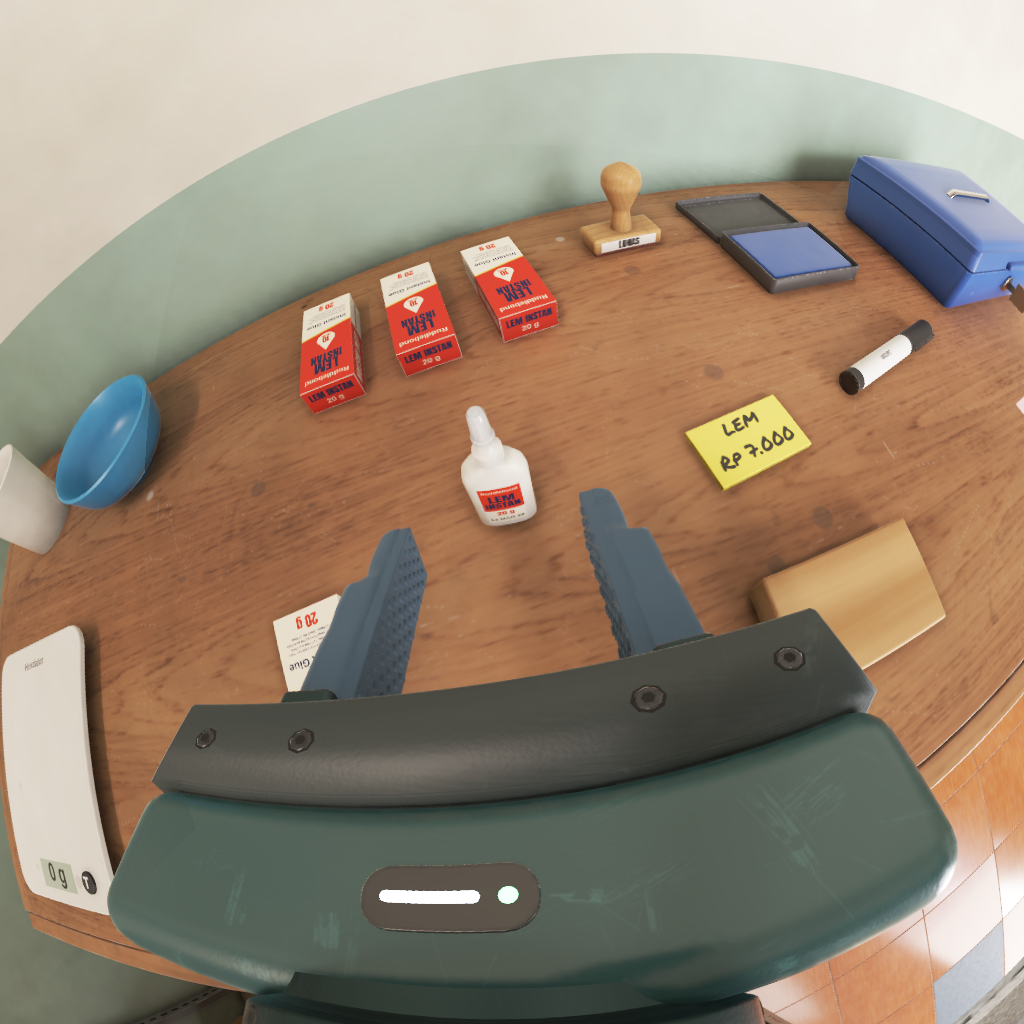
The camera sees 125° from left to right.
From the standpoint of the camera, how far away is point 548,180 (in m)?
0.346

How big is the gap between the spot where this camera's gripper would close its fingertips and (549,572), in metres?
0.084

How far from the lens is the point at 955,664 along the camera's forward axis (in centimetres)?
16.9

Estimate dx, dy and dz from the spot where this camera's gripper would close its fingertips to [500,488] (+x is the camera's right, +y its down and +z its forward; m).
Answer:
(-0.001, -0.018, 0.055)

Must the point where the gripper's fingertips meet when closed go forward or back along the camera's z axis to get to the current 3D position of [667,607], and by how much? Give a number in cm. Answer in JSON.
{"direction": "back", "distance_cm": 6.4}

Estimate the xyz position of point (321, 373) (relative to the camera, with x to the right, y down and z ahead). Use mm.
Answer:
(-127, -93, 286)

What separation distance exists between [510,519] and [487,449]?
0.196 feet

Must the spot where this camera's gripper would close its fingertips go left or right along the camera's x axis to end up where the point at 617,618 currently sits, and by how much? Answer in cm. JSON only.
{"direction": "right", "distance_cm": 2.6}

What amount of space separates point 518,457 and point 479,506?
0.119 ft

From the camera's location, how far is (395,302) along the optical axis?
1.008 feet

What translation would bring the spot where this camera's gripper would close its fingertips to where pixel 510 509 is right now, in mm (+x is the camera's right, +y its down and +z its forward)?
(3, -9, 75)

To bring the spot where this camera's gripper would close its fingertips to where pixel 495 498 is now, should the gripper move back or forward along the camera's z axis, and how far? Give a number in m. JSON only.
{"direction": "forward", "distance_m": 0.063}

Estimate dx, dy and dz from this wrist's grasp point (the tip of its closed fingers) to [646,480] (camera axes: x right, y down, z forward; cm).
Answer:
(7.6, -2.5, 9.2)

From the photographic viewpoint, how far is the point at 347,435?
287mm

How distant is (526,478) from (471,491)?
25 mm

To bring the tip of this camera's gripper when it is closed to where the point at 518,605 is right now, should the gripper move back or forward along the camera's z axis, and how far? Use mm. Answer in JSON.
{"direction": "forward", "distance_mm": 73}

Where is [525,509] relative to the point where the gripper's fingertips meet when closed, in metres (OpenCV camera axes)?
(0.011, -0.009, 0.079)

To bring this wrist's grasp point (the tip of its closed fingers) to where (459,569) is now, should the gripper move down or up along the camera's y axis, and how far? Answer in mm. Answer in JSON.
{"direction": "down", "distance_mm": 22}

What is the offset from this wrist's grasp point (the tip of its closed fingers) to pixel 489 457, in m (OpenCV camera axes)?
(-0.005, -0.030, 0.036)

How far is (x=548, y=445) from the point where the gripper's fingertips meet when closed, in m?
0.121
